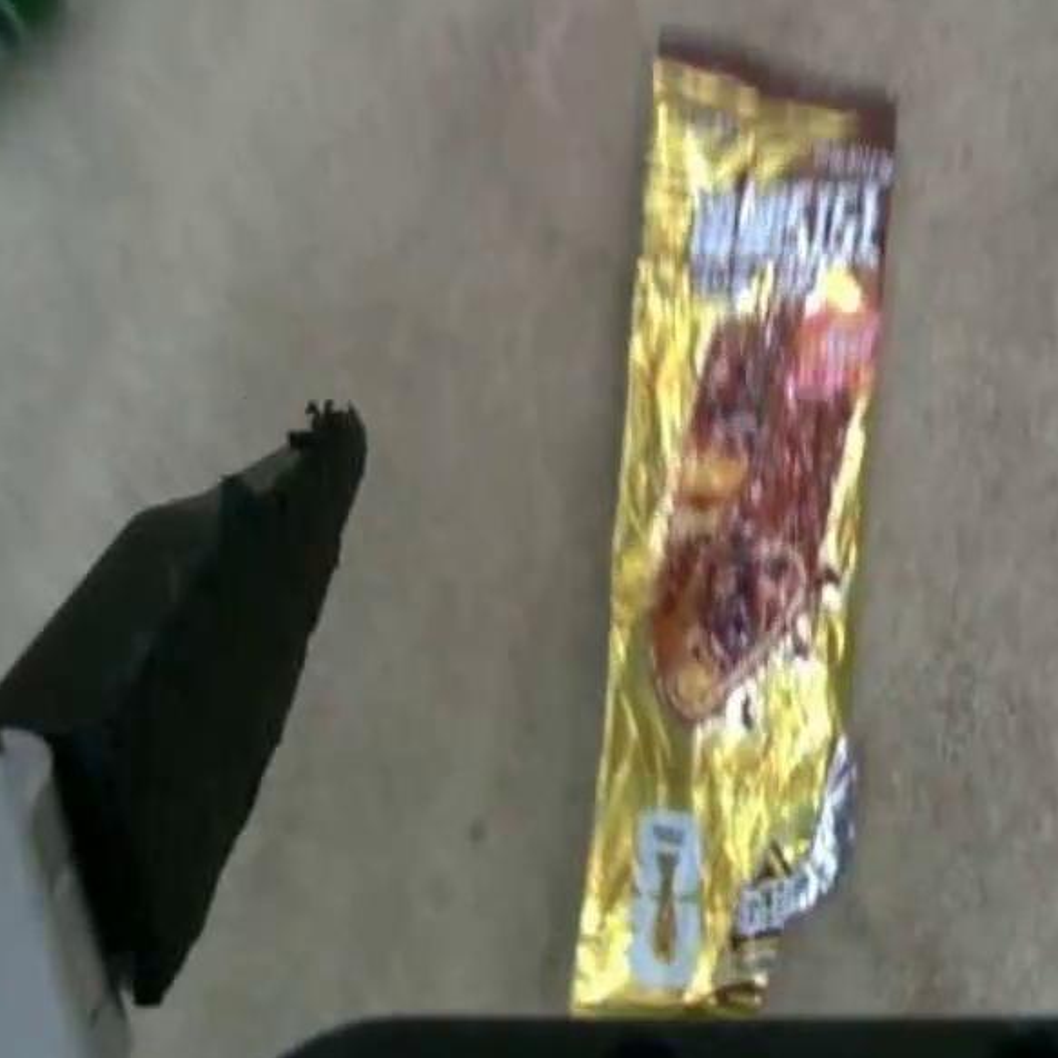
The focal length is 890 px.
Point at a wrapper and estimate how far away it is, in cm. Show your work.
Pixel: (754, 518)
Opposite edges: (614, 523), (856, 545)
Apparent size = sqrt((856 - 614)^2 + (545 - 523)^2) = 243 px
True size ≈ 7.0 cm
Depth = focal length * true size / apparent size = 890 * 7.0 / 243 = 25.6 cm
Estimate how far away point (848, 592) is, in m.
0.25
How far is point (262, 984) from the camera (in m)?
0.24
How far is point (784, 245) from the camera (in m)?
0.27
